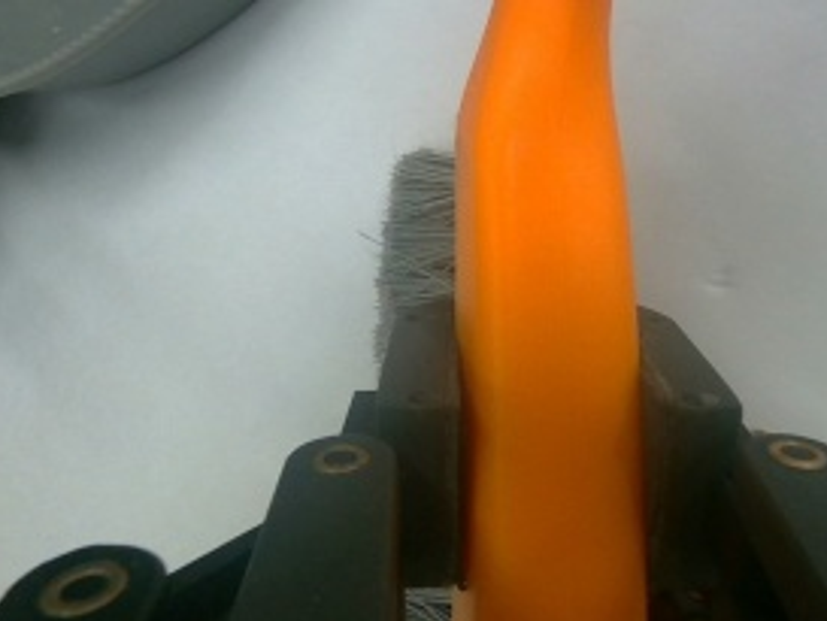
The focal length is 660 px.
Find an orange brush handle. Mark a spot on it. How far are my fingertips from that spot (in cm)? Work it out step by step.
Where the fingertips would meet: pixel (532, 401), depth ≈ 11.2 cm
Orange brush handle: pixel (549, 607), depth ≈ 7.5 cm
Ahead = object depth - fingertip depth = 7.5 - 11.2 = -3.7 cm
Right of the fingertips ≈ -0.1 cm
Down from the fingertips ≈ 2.1 cm
Distance = √(ahead² + right² + down²) = √((-3.7)² + (-0.1)² + 2.1²) = 4.3 cm
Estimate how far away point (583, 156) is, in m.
0.076
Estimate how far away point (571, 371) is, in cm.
7.6
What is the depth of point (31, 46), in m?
0.198
